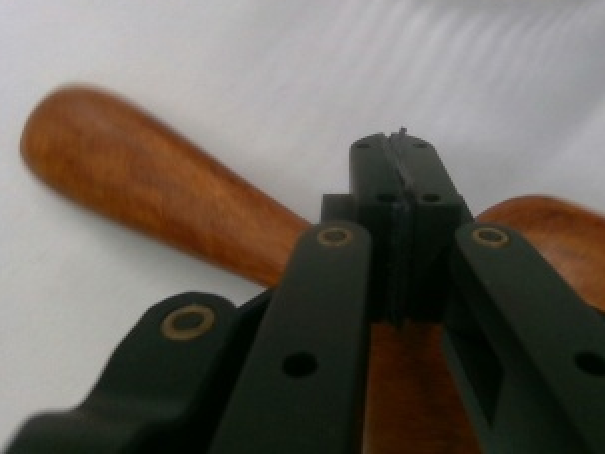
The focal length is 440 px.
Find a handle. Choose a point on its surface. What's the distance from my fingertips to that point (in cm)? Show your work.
Where the fingertips would meet: pixel (378, 195), depth ≈ 10.8 cm
Handle: pixel (103, 153), depth ≈ 10.5 cm
Ahead = object depth − fingertip depth = 10.5 − 10.8 = -0.3 cm
Right of the fingertips ≈ -6.7 cm
Down from the fingertips ≈ -1.0 cm
Straight-line distance = √(ahead² + right² + down²) = √((-0.3)² + (-6.7)² + (-1.0)²) = 6.8 cm
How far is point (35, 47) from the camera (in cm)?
12.4
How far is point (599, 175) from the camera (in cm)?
12.9
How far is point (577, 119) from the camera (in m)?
0.130
